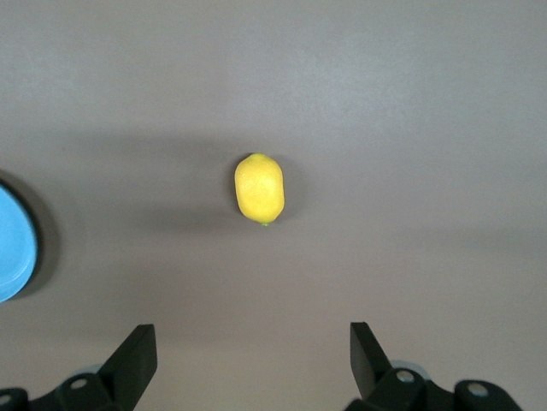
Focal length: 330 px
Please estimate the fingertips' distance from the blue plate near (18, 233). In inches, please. I estimate 17.1 in.
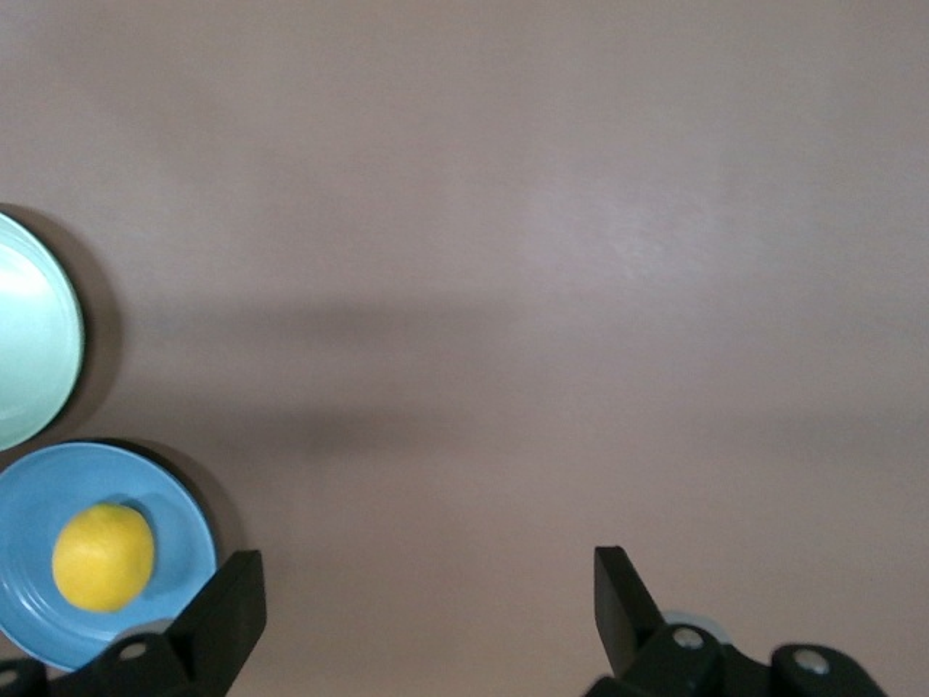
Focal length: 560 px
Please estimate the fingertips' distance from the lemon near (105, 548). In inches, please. I estimate 14.4 in.
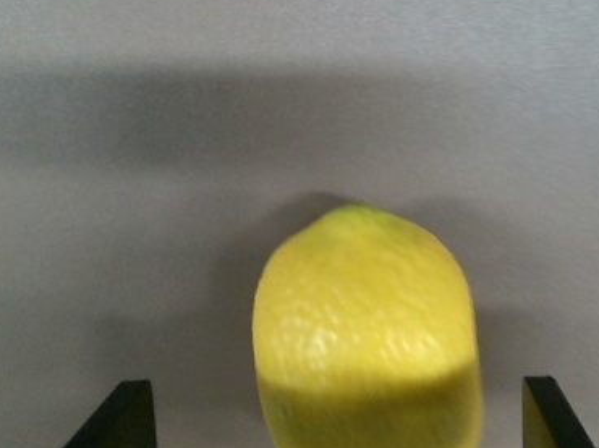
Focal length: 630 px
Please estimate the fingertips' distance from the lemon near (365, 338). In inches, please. I estimate 1.3 in.
